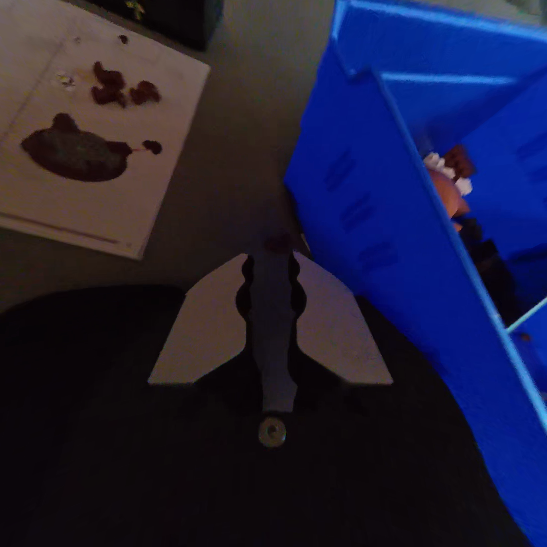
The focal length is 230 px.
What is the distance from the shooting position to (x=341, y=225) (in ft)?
0.417

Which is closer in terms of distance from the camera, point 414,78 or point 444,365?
point 444,365

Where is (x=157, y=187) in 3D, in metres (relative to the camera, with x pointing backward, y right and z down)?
(-0.162, -0.081, -0.061)

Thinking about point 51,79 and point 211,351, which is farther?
point 51,79

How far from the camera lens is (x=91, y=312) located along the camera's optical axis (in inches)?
4.87

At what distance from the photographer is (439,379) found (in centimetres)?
6.3

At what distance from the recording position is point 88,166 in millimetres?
152

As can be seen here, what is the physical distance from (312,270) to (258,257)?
2.72 inches

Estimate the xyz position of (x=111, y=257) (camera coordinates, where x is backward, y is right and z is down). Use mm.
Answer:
(-144, -102, -10)

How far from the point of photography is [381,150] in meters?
0.087

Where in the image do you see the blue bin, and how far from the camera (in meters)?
[385, 207], 0.094 meters

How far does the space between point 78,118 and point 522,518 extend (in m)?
0.300

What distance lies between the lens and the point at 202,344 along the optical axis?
7.3 cm

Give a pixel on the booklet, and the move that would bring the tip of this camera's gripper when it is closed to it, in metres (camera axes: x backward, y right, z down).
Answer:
(89, 177), offset (-0.008, -0.120, -0.053)

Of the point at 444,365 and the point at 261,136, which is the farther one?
the point at 261,136

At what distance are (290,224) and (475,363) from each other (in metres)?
0.138

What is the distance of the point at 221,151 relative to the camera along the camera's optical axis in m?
0.181

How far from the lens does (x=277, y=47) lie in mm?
220

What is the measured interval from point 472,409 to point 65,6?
34.9 cm
